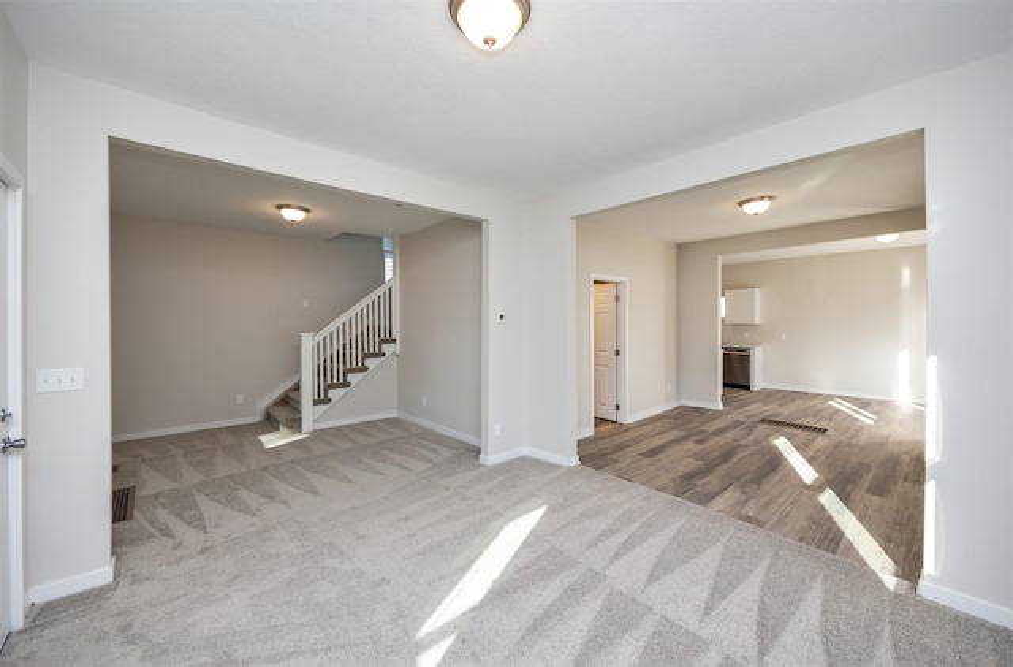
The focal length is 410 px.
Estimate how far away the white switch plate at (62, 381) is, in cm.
216.8
